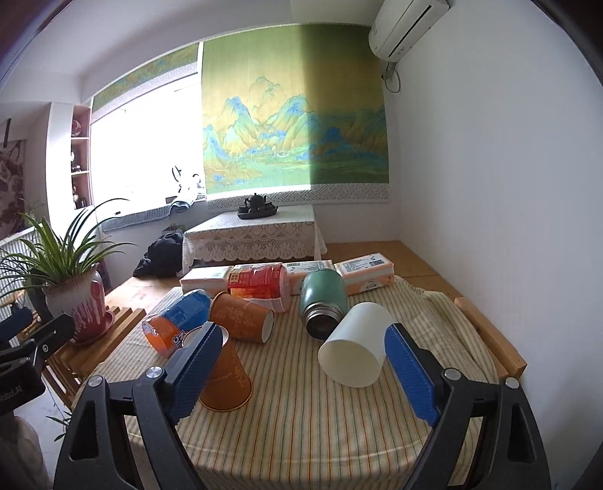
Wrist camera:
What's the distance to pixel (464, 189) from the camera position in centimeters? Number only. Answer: 87
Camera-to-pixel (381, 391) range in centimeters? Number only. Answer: 23
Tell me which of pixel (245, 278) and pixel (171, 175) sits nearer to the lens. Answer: pixel (245, 278)
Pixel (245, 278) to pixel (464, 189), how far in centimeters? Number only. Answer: 106
